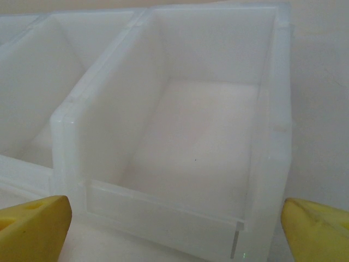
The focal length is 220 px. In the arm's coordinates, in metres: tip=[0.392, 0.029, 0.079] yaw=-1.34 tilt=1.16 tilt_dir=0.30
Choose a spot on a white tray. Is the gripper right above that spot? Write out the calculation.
White tray: at (109, 137)
Going straight down, the gripper lands at: (182, 222)
Gap right in the image ≈ -0.052 m
Gap up in the image ≈ 0.060 m
Image right, in the arm's axes = (cos(yaw), sin(yaw)) = (cos(-1.34), sin(-1.34)) = (0.229, -0.973)
Image up, in the arm's axes = (-sin(yaw), cos(yaw)) = (0.973, 0.229)
Move = gap right * image right + gap up * image up = -0.052 * (0.229, -0.973) + 0.060 * (0.973, 0.229) = (0.046, 0.064) m
New position = tip + move = (0.392, 0.029) + (0.046, 0.064) = (0.438, 0.093) m
Length of the move = sqrt(0.046^2 + 0.064^2) = 0.079 m
Lined up (within 0.02 m)? 0.079 >= 0.02, so no
